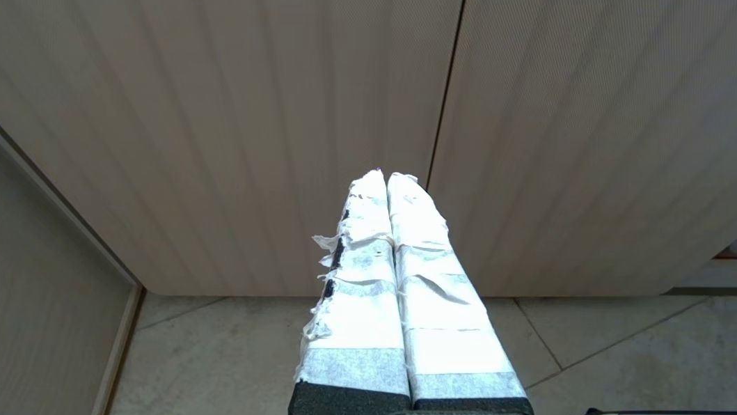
I need to know: is the tiled floor @ <236, 372> over 120 centimetres from the camera? Reply YES or NO. NO
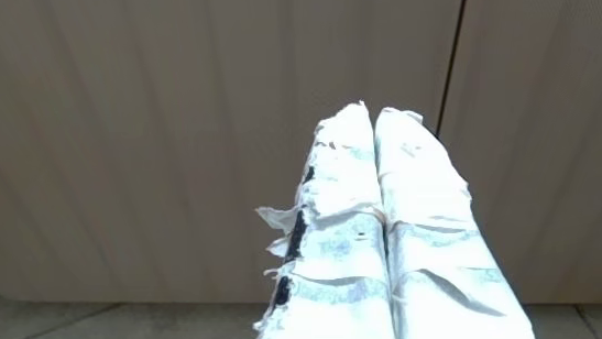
I need to know: is the surface at <151, 220> over 37 centimetres from the camera? Reply YES or NO. YES
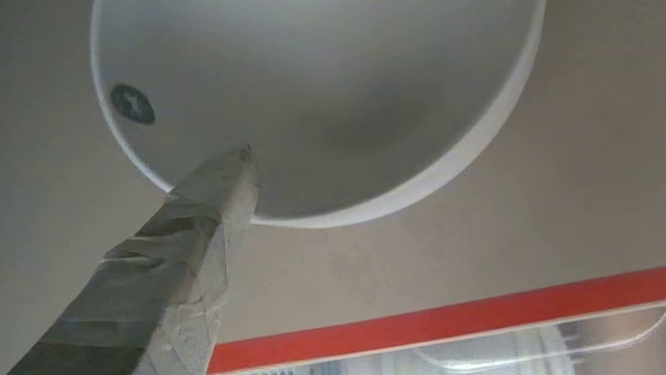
I need to know: is the surface at <6, 353> over 11 centimetres from the camera? Reply YES or NO. YES
